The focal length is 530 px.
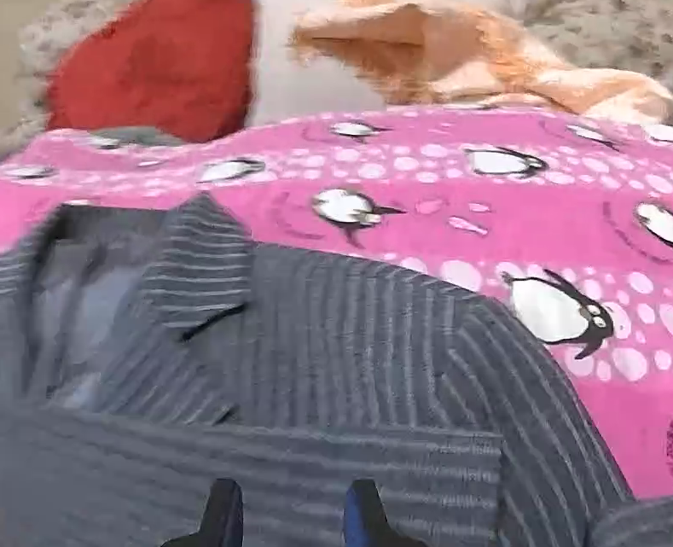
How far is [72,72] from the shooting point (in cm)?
76.5

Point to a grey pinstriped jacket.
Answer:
(321, 355)

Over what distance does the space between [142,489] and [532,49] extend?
24.47 inches

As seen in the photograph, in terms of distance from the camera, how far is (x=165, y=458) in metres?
0.189

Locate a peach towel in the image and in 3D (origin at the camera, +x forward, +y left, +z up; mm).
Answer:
[465, 56], at (582, -156, 262)

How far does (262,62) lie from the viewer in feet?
2.377

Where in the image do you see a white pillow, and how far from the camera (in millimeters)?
(288,79), 690 millimeters

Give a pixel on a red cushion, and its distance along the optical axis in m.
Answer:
[158, 47], 0.740 m

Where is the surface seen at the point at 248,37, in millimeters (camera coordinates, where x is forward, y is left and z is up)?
(745, 124, 366)

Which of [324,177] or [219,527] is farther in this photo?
[324,177]

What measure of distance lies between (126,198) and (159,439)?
0.734 ft

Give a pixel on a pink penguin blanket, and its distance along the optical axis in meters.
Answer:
(661, 235), 0.260 meters

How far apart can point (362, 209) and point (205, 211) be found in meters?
0.088

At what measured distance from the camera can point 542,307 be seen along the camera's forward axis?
228mm

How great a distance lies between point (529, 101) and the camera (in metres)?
0.549

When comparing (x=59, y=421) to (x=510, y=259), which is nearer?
(x=59, y=421)

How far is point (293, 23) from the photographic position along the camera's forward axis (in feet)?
2.139

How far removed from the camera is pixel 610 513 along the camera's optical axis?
138mm

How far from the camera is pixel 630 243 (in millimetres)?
255

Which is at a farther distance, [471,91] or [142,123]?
[142,123]

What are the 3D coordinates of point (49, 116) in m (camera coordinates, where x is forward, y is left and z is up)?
(0.803, 0.490, 0.297)

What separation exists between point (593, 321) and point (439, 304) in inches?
3.32
